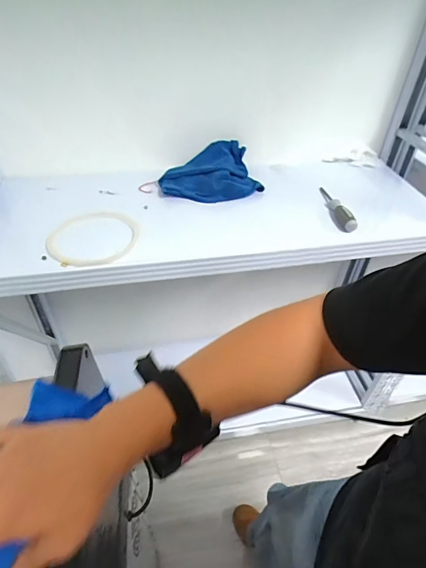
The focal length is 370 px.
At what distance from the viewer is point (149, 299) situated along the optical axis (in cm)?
142.2

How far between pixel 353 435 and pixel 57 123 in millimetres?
1490

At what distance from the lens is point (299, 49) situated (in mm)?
636

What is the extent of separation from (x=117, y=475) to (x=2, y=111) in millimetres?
1129

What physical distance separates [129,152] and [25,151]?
0.345 meters

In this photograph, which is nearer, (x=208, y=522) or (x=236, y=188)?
(x=236, y=188)

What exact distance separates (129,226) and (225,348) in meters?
0.544

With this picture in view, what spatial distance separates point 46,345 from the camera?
1307 mm

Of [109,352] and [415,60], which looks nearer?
[415,60]

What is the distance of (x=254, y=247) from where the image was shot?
44.82 inches

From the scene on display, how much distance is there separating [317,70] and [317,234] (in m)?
0.449

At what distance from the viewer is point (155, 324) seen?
1.493 meters

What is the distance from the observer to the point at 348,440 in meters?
1.421

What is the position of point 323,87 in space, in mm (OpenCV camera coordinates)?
(258, -462, 867)

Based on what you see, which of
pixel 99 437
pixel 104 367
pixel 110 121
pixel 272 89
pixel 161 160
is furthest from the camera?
pixel 104 367

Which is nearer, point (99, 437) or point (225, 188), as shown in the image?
point (99, 437)

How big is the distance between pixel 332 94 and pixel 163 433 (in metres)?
0.928

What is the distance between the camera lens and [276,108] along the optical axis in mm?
909

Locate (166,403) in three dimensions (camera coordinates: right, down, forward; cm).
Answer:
(-3.7, 9.7, 29.9)

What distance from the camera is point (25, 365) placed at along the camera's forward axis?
4.146 feet

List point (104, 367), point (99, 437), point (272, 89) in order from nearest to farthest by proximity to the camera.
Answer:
point (99, 437) < point (272, 89) < point (104, 367)

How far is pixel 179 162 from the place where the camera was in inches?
45.01

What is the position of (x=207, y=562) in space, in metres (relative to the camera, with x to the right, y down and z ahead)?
(-0.017, 0.832, 1.104)
